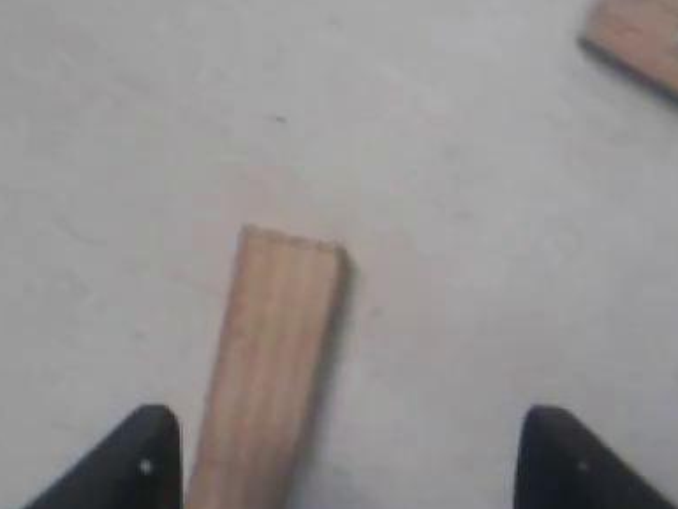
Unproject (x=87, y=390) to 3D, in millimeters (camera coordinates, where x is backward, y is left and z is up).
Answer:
(-157, 45, -24)

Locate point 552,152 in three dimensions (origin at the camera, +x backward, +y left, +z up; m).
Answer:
(-0.149, -0.037, 0.018)

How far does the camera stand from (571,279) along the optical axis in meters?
0.153

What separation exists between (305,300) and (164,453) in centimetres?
5.0

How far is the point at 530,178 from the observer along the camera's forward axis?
15.0 centimetres

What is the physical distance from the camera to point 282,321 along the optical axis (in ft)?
0.495

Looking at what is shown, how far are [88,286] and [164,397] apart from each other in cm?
2.4

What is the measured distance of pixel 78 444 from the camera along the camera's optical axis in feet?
0.524

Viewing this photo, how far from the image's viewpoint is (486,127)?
14.8cm

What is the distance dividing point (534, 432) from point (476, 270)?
0.155 ft

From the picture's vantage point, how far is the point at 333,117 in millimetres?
148

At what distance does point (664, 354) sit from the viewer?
0.155 m

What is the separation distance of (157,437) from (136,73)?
0.069 metres

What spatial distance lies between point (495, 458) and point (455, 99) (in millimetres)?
65

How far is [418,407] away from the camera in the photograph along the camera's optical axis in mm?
157

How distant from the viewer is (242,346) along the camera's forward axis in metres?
0.152

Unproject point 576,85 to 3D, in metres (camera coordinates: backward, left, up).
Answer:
(-0.147, -0.040, 0.029)

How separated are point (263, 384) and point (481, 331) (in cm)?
4.0
